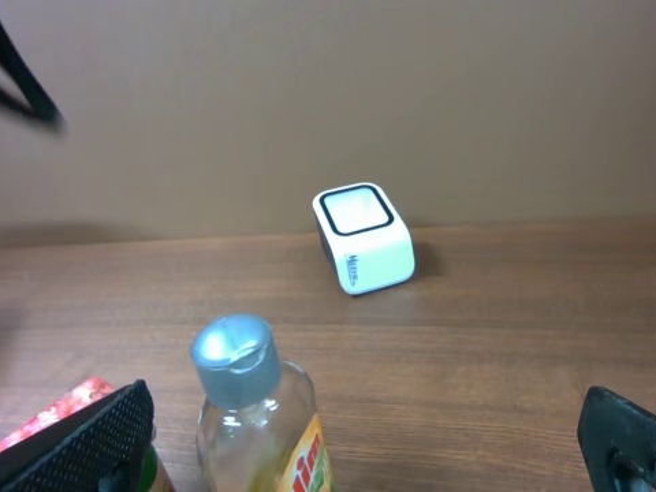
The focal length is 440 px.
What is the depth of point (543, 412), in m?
0.318
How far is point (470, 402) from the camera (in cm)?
33.6
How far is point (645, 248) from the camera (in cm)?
50.2
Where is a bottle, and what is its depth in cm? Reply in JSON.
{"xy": [263, 453], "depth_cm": 17.5}
